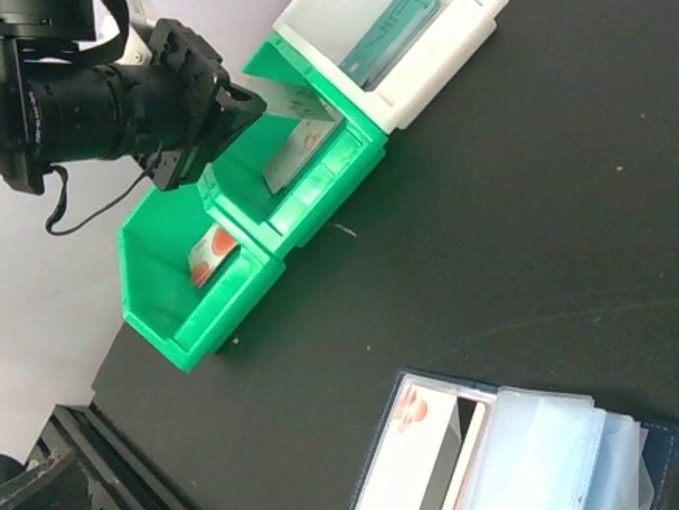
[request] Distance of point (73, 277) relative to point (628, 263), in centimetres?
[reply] 63.1
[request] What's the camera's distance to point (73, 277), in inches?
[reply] 28.5
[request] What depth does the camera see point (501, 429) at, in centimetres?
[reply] 27.0
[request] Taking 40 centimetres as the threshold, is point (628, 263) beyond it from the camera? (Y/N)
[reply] N
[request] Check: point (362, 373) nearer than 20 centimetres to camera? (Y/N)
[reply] N
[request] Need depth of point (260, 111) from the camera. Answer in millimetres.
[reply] 473
